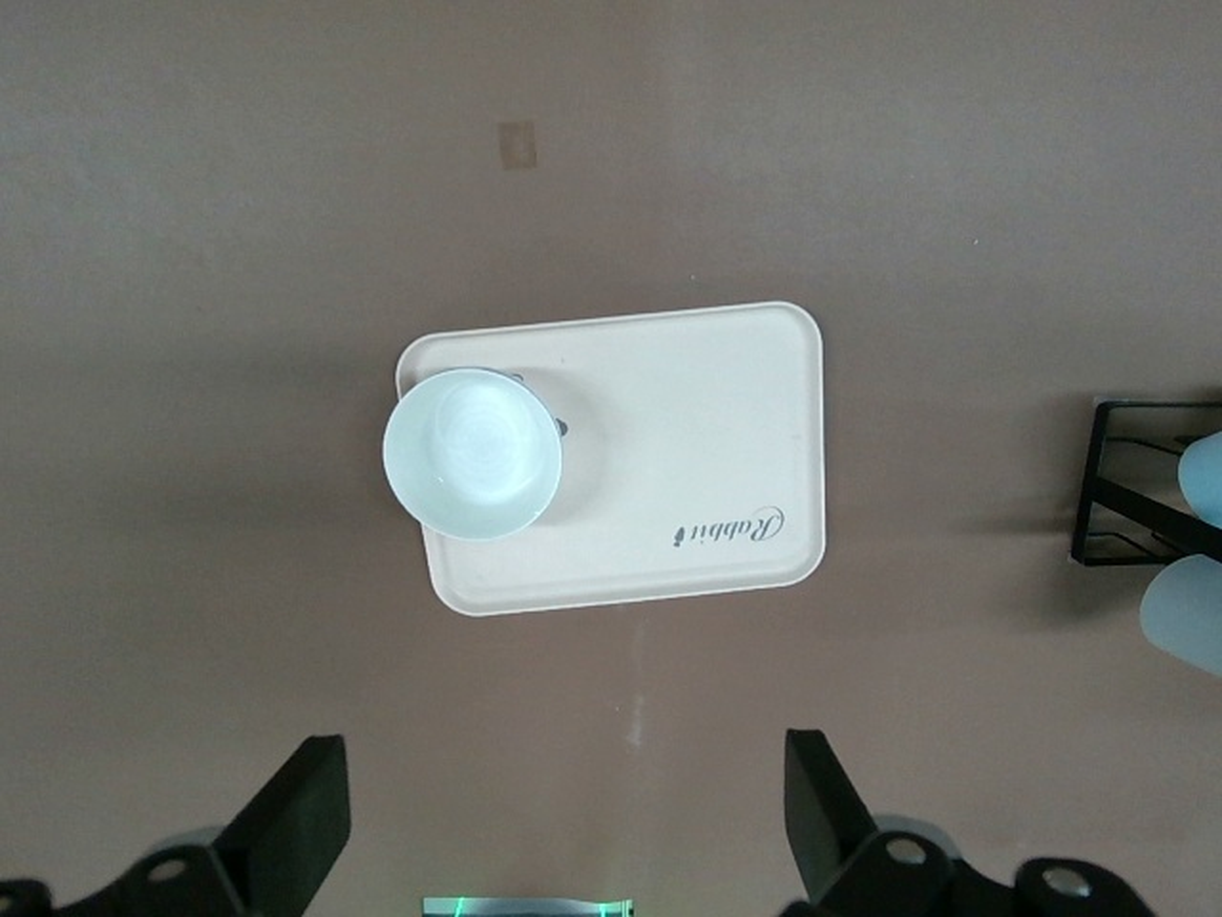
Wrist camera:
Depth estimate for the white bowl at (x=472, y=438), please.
21.0 inches.
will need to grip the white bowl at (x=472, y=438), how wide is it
4.7 inches.
